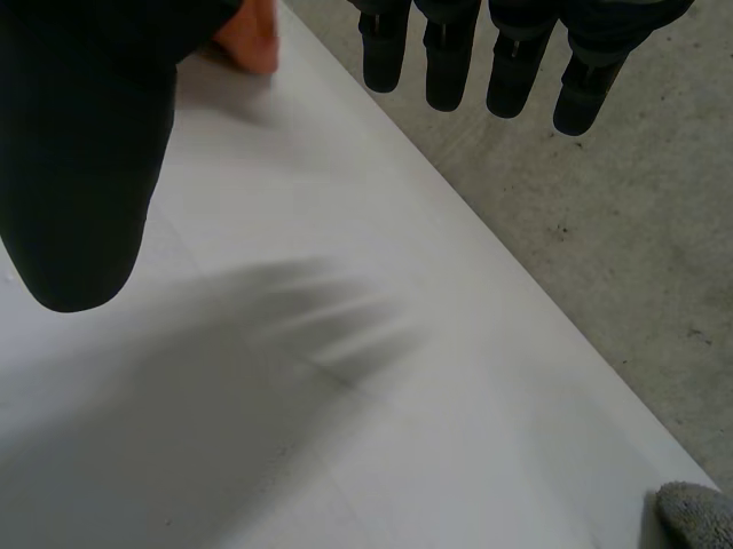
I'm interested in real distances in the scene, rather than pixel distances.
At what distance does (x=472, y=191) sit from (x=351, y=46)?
1.119ft

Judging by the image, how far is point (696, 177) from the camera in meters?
0.550

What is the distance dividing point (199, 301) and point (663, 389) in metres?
0.628

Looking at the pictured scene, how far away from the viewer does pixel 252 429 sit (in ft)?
0.576

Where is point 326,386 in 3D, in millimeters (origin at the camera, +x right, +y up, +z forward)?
(-17, -56, 219)

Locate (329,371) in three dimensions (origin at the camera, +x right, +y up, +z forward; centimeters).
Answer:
(-1.7, -5.1, 22.7)

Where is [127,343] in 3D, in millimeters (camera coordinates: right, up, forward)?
(-86, -27, 165)

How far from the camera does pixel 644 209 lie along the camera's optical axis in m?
0.583

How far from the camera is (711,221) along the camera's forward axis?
0.546 m

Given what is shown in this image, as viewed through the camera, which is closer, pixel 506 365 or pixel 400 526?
pixel 400 526

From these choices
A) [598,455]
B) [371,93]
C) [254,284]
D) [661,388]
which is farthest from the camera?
[371,93]

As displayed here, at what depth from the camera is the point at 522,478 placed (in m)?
0.276

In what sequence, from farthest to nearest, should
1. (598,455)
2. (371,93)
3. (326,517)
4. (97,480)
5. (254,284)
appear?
(371,93) → (598,455) → (254,284) → (326,517) → (97,480)

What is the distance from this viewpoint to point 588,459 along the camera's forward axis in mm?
358

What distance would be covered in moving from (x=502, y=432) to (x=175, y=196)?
9.80 inches

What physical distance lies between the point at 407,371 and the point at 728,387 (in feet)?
1.706

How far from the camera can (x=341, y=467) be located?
0.629 feet

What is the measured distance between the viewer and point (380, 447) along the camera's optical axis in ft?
0.703

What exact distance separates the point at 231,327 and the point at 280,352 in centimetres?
2.6

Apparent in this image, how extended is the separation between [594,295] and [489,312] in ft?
0.904

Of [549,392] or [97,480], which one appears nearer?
[97,480]

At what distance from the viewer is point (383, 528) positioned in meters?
0.184

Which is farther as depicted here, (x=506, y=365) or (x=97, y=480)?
(x=506, y=365)
